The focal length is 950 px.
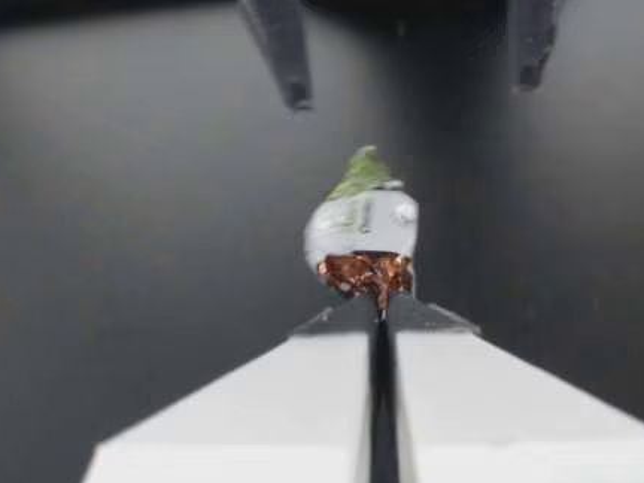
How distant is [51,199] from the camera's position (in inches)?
19.13

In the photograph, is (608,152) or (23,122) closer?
(608,152)

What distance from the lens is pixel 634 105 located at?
0.454m

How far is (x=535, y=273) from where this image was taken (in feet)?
1.273

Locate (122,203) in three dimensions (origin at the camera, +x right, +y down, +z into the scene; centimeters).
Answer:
(-9.7, -1.8, 47.3)

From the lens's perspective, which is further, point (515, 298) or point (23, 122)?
point (23, 122)

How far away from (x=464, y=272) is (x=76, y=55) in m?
0.305

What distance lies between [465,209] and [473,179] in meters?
0.020

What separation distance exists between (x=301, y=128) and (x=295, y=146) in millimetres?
15

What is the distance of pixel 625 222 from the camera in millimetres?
399

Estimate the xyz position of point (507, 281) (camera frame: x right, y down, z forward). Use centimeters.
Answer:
(7.6, 1.6, 38.8)

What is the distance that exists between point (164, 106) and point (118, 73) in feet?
0.169

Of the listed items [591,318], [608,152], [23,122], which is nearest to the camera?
[591,318]

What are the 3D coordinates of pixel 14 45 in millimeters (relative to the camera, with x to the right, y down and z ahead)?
(-190, -121, 609)

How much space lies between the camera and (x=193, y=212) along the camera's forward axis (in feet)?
1.503

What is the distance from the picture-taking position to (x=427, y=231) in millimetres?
418

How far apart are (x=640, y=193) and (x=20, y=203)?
0.985ft

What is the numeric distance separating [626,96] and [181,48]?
10.21 inches

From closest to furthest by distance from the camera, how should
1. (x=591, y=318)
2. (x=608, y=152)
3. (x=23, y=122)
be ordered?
(x=591, y=318) < (x=608, y=152) < (x=23, y=122)

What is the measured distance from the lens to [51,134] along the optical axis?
528mm

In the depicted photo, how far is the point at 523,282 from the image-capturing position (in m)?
0.386

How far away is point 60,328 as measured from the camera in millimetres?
418

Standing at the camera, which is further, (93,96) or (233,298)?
(93,96)
